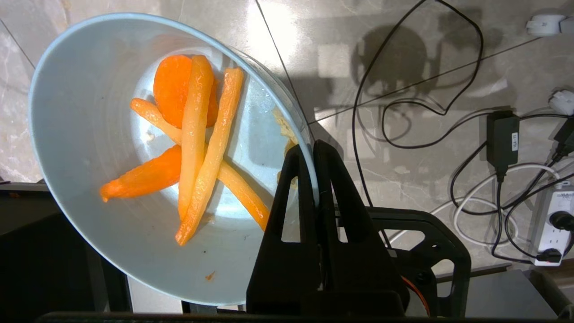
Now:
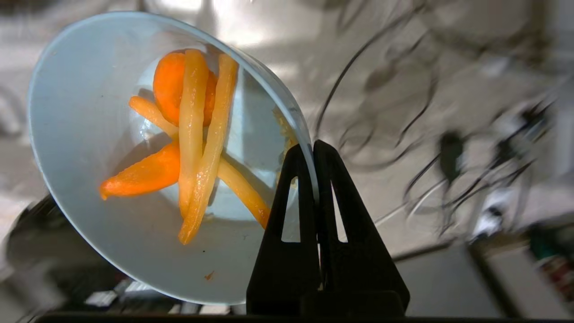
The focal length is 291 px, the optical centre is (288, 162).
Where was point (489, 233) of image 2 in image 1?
[556, 253]
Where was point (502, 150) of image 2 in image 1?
[565, 137]
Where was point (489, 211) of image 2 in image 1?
[554, 218]
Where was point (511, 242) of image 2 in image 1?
out of view
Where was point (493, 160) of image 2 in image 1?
[554, 151]
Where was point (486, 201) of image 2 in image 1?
[549, 204]
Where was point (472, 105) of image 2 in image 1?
[526, 79]
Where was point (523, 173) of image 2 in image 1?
out of view
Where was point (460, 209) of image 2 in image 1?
[517, 215]
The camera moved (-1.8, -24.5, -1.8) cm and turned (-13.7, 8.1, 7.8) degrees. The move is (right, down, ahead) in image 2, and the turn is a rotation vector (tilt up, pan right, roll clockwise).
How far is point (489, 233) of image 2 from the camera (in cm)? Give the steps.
In image 1: (556, 253)
Lens distortion: small
Corrected for the turn = (556, 253) rotated by (13.7, -8.1, -7.8) degrees = (486, 146)
Parallax in y = 146 - 233 = -87 px
Pixels from centre = 146 - 162 = -16 px
Depth = (focal length · move down - pixels from centre · move ahead) / parallax = (291 · (-24.5) - (-16) · (-1.8)) / (-87) = (-7129.5 - 28.8) / (-87) = -7158.3 / (-87) = 82.3 cm
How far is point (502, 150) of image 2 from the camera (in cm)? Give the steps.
In image 1: (565, 137)
Lens distortion: small
Corrected for the turn = (565, 137) rotated by (13.7, -8.1, -7.8) degrees = (499, 38)
Parallax in y = 38 - 150 = -112 px
Pixels from centre = 38 - 162 = -124 px
Depth = (focal length · move down - pixels from centre · move ahead) / parallax = (291 · (-24.5) - (-124) · (-1.8)) / (-112) = (-7129.5 - 223.2) / (-112) = -7352.7 / (-112) = 65.6 cm
